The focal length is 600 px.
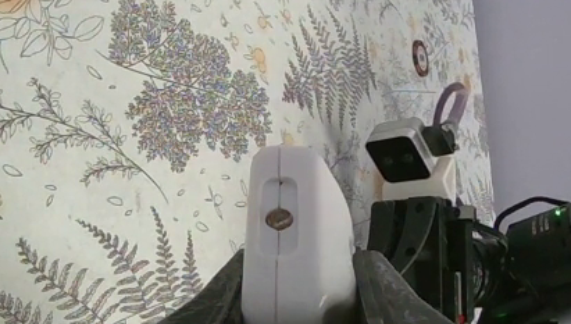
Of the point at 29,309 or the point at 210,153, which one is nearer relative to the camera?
the point at 29,309

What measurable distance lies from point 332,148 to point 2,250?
27.1cm

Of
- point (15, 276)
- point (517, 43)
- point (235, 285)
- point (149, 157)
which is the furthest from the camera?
point (517, 43)

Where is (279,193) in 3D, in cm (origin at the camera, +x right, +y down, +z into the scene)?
(-0.1, 0.6, 11.5)

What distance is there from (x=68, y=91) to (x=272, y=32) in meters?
0.173

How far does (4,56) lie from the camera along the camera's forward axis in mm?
244

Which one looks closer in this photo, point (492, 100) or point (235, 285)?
point (235, 285)

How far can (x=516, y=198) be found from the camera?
0.844m

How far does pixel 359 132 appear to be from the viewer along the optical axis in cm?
50.0

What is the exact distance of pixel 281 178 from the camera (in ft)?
0.387

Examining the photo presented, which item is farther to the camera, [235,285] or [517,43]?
[517,43]

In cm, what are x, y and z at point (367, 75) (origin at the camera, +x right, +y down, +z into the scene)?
(7.3, -7.5, 52.7)

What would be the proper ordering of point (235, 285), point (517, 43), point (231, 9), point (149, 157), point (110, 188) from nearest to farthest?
point (235, 285) < point (110, 188) < point (149, 157) < point (231, 9) < point (517, 43)

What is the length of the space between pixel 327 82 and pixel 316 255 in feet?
1.203

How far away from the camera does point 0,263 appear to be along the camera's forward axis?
23.2 centimetres

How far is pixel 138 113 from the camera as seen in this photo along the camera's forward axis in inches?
11.74

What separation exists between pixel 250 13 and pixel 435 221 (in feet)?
0.599

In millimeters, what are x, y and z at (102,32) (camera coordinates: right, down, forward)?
(-85, -60, 286)

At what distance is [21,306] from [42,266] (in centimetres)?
1.8

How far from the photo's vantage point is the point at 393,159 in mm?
426

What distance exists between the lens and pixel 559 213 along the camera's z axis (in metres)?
0.414

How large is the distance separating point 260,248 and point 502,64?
0.829 m

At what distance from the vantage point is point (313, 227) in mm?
109
